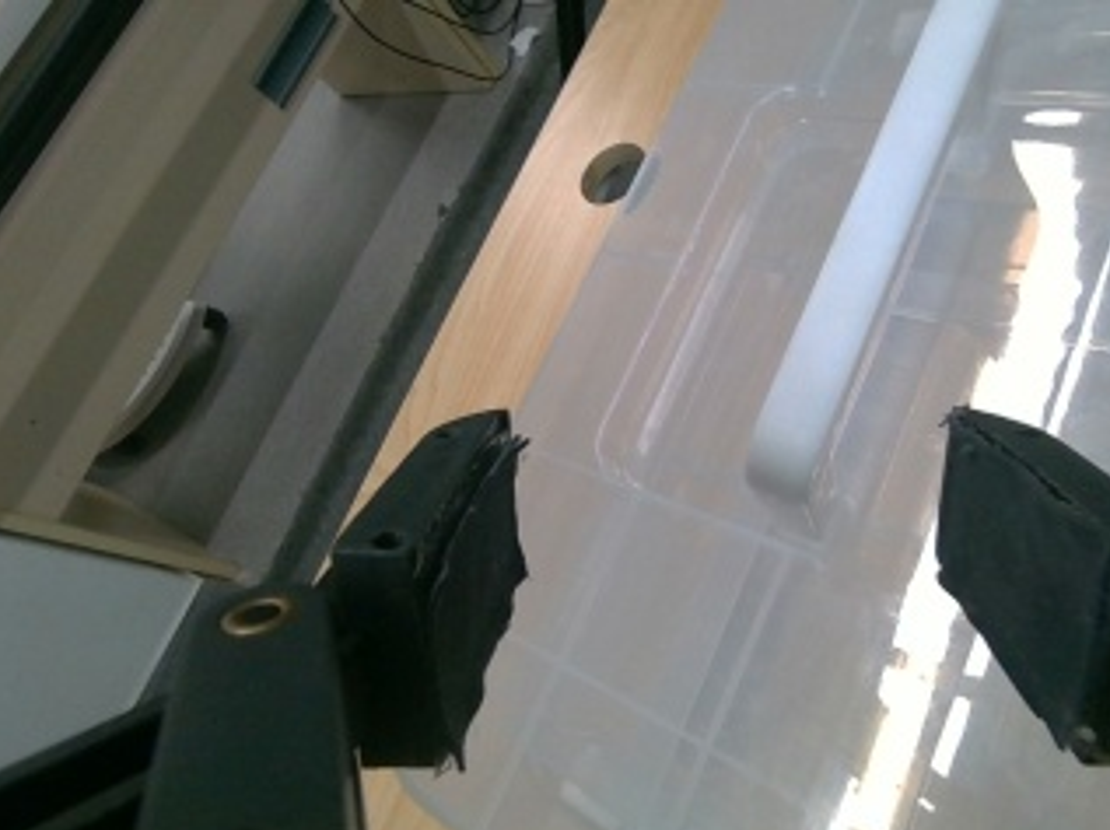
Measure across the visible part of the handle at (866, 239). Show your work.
Actual size: about 1.2 cm
Opposite edges: (837, 228), (899, 252)
Size in the image = sqrt((899 - 837)^2 + (252 - 228)^2) = 66 px
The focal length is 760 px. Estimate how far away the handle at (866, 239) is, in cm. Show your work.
Distance from the camera = focal length * actual size / size in the image = 760 * 1.2 / 66 = 13.8 cm
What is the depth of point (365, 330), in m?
1.53
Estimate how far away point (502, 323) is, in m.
0.50
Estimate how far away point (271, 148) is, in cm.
132.9
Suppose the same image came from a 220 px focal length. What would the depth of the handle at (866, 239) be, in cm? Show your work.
Distance from the camera = focal length * actual size / size in the image = 220 * 1.2 / 66 = 4.0 cm
